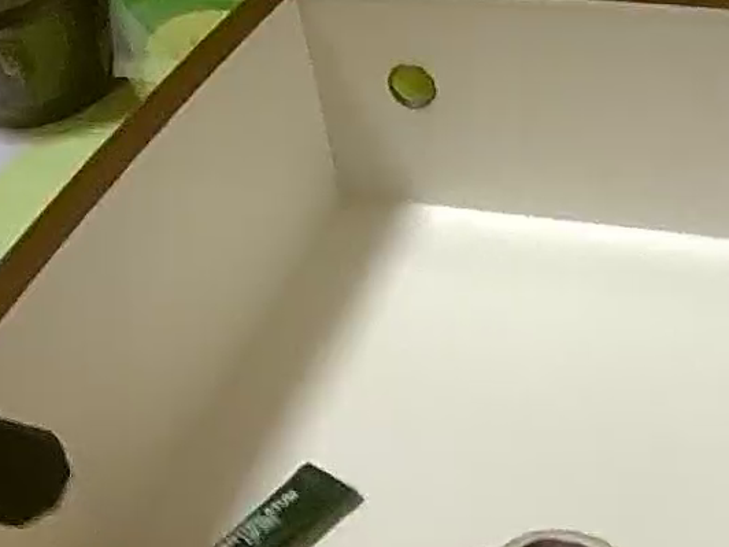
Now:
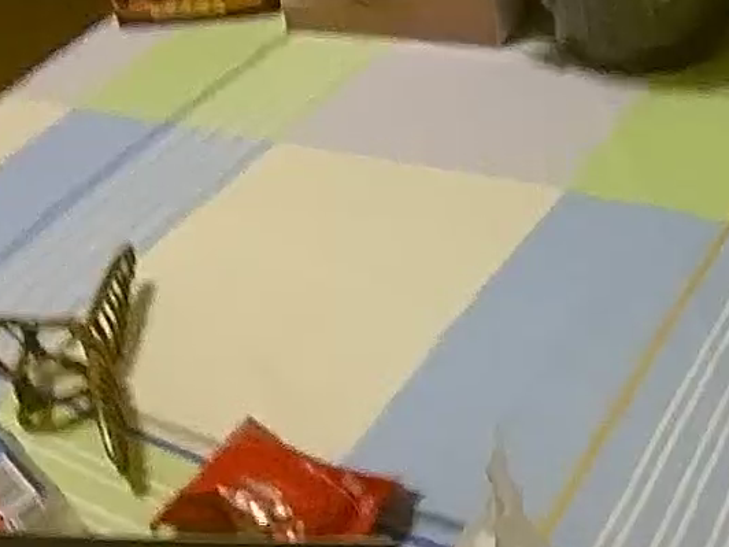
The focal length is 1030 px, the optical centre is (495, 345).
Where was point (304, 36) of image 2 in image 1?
out of view
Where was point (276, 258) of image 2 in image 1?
out of view
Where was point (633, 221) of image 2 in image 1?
out of view
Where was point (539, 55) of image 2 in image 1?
out of view
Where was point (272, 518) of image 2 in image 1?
out of view
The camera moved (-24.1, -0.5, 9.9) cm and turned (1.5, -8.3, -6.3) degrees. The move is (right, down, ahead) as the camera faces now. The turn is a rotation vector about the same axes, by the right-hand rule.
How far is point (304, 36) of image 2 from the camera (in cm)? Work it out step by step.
Match in image 1: out of view, so can't triangulate
Depth by eye ≈ 55.7 cm
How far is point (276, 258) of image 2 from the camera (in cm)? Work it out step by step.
Match in image 1: out of view, so can't triangulate
Depth by eye ≈ 40.7 cm
